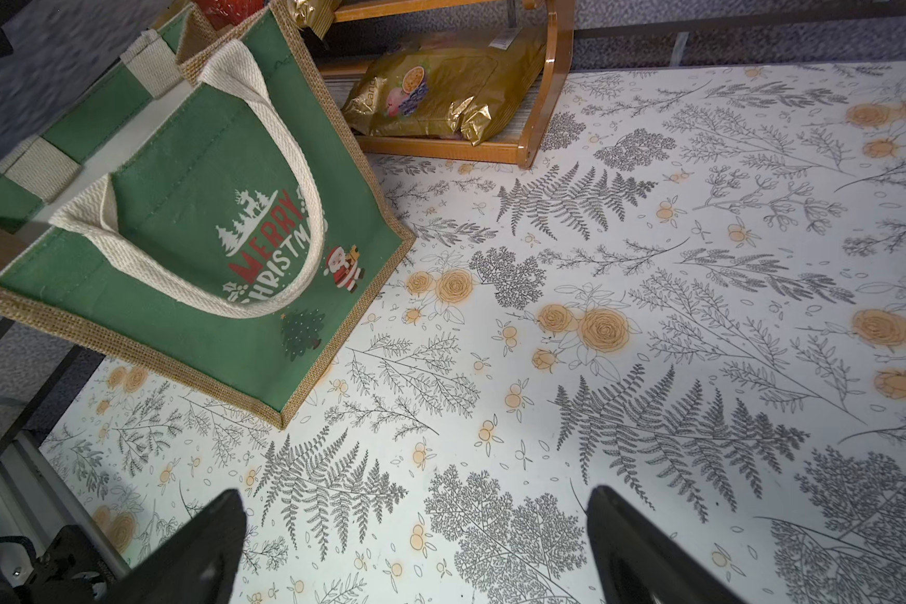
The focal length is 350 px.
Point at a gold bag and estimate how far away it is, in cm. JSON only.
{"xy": [447, 86], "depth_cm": 43.2}
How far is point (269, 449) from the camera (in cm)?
36.0
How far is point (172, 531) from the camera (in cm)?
35.4
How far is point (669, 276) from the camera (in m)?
0.31
